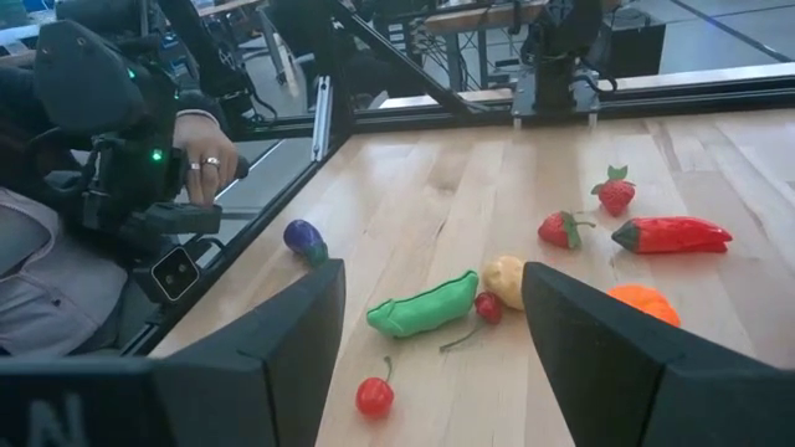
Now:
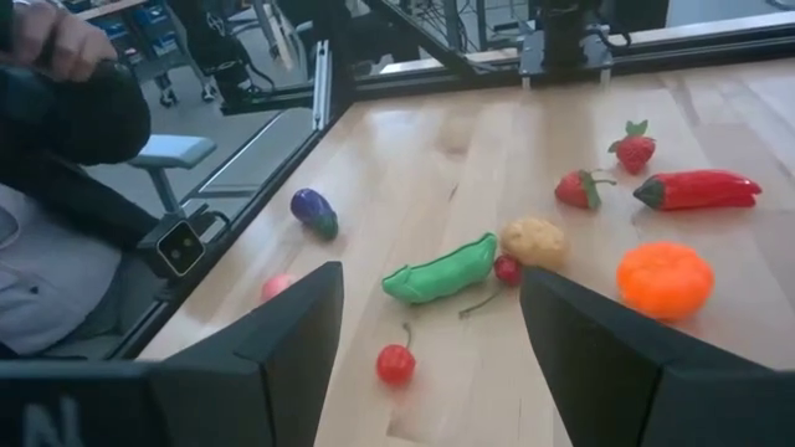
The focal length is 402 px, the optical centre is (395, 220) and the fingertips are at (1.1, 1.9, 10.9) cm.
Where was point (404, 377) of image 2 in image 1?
[382, 410]
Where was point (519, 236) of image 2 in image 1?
[499, 274]
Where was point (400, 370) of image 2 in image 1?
[379, 403]
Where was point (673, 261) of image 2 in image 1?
[643, 304]
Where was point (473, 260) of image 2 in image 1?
[455, 296]
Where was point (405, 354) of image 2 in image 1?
[384, 387]
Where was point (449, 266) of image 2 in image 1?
[431, 301]
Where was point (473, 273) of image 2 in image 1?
[454, 309]
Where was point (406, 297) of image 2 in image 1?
[389, 330]
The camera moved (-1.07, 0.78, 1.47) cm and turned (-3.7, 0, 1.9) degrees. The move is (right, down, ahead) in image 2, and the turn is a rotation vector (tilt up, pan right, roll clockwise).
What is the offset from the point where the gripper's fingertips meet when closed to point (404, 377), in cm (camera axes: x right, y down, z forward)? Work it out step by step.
In image 1: (382, 410)
Lens distortion: small
Corrected for the turn = (382, 410) rotated by (3.7, 0, -1.9) degrees = (388, 379)
Disparity in x = 388 - 404 = -16 px
Pixels from centre = 388 - 395 = -7 px
Depth = (focal length · move right - pixels from centre · move ahead) / disparity = (402 · (-1.07) - (-7) · 1.47) / (-16) = (-430.14 - (-10.29)) / (-16) = -419.85 / (-16) = 26.2 cm
Right of the camera = (x - centre x) · depth / focal length = (404 - 395) · 26.2 / 402 = 0.6 cm
Down from the camera = (y - centre y) · depth / focal length = (377 - 220) · 26.2 / 402 = 10.2 cm
From the fingertips = (right, down, depth) - fingertips = (0.6, 10.2, 26.2) - (1.1, 1.9, 10.9) = (-0.5, 8.3, 15.3) cm
If I closed now, would that point be between the fingertips? no
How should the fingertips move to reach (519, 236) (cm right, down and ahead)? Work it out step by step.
In image 1: (499, 274)
Lens distortion: small
Corrected for the turn = (499, 274) rotated by (3.7, 0, -1.9) degrees = (500, 244)
Disparity in x = 500 - 519 = -19 px
Pixels from centre = 500 - 395 = 105 px
Depth = (focal length · move right - pixels from centre · move ahead) / disparity = (402 · (-1.07) - 105 · 1.47) / (-19) = (-430.14 - 154.35) / (-19) = -584.49 / (-19) = 30.8 cm
Right of the camera = (x - centre x) · depth / focal length = (519 - 395) · 30.8 / 402 = 9.5 cm
Down from the camera = (y - centre y) · depth / focal length = (236 - 220) · 30.8 / 402 = 1.2 cm
From the fingertips = (right, down, depth) - fingertips = (9.5, 1.2, 30.8) - (1.1, 1.9, 10.9) = (8.4, -0.7, 19.9) cm
If I closed now, would that point be between the fingertips? no
